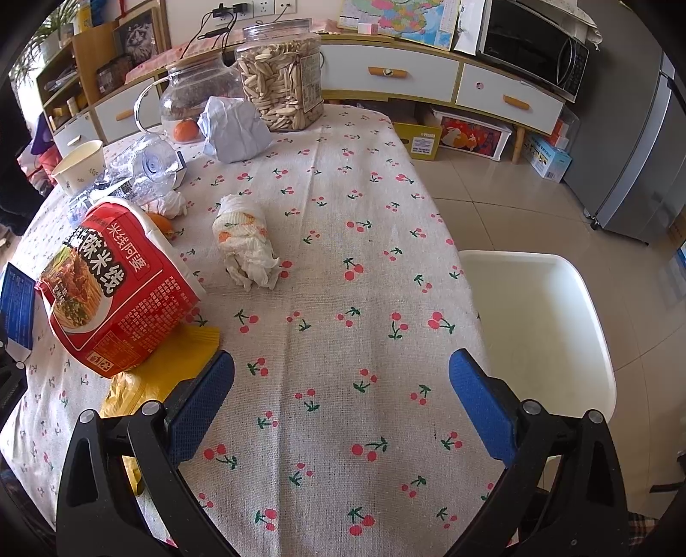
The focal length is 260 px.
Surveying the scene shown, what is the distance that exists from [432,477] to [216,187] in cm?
28.5

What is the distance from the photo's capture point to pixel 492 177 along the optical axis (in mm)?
806

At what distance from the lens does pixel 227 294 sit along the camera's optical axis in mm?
161

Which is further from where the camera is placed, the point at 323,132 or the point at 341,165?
the point at 323,132

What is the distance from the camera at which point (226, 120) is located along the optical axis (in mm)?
208

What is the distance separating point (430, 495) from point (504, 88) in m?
1.06

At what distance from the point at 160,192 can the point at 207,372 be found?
15.9 cm

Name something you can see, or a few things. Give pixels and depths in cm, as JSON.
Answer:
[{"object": "yellow wrapper", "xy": [163, 377], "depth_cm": 11.4}, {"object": "seed jar", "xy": [281, 81], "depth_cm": 24.0}, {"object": "white chair", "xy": [532, 317], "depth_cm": 32.6}, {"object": "crumpled tissue", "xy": [246, 244], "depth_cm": 15.1}, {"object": "crumpled white bag", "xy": [233, 128], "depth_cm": 21.5}]

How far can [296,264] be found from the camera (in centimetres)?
17.4

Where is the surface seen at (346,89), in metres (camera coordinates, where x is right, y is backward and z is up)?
(0.011, -0.685, 0.610)

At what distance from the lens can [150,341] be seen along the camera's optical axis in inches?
4.49

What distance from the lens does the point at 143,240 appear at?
4.45 inches

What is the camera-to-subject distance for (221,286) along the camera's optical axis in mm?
164

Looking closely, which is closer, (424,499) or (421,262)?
(424,499)

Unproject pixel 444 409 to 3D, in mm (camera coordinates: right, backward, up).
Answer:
(57, -127, -72)

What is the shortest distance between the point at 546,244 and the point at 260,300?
84.1cm

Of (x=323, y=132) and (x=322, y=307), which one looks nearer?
(x=322, y=307)

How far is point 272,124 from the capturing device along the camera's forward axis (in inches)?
11.07
